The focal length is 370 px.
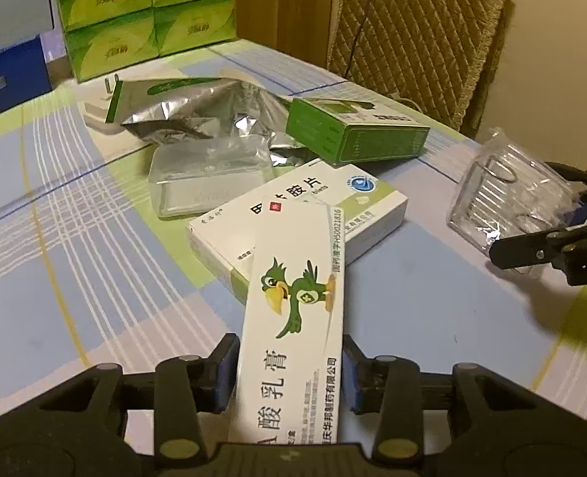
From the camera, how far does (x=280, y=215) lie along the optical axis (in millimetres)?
171

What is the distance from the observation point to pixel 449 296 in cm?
20.5

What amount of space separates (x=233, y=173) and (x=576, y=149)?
2.447ft

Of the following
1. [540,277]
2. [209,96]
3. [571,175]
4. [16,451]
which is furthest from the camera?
[571,175]

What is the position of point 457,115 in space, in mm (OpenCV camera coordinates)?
(353, -268, 721)

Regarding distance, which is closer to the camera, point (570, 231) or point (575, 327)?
point (570, 231)

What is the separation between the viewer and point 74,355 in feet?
0.549

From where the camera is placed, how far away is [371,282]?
212mm

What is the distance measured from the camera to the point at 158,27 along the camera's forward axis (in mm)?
456

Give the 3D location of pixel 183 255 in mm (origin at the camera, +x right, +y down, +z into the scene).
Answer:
(-68, 10, 223)

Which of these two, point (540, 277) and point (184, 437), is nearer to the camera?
point (184, 437)

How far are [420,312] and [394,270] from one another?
0.108 feet

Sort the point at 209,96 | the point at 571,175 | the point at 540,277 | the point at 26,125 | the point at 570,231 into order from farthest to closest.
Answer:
1. the point at 571,175
2. the point at 26,125
3. the point at 209,96
4. the point at 540,277
5. the point at 570,231

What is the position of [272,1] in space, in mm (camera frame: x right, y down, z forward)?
(-50, -590, 791)

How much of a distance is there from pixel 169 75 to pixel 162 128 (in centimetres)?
23.4

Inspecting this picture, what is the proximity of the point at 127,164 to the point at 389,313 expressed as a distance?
9.52 inches

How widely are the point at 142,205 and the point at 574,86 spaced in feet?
2.629

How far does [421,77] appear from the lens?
0.756 meters

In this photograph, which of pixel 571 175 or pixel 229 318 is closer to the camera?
pixel 229 318

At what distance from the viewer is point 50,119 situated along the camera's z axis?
359 millimetres

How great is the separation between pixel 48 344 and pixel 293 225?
0.151 metres

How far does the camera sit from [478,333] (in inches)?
7.30

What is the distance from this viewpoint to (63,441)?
2.07 inches
